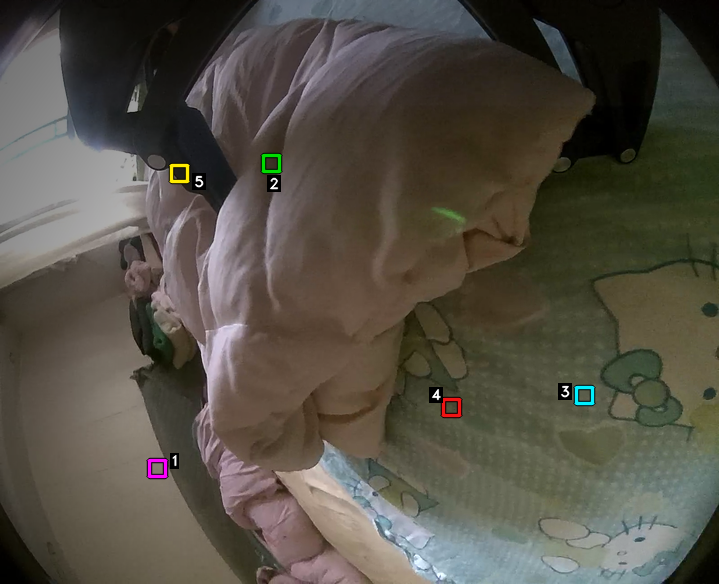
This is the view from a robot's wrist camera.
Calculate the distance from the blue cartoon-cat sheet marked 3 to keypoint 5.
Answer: 6.3 inches
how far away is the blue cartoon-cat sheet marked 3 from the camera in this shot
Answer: 2.8 inches
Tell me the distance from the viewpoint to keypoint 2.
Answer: 3.0 inches
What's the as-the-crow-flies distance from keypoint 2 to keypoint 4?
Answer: 5.2 inches
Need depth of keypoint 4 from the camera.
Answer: 5.0 inches
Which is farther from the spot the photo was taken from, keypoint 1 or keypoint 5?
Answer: Keypoint 1
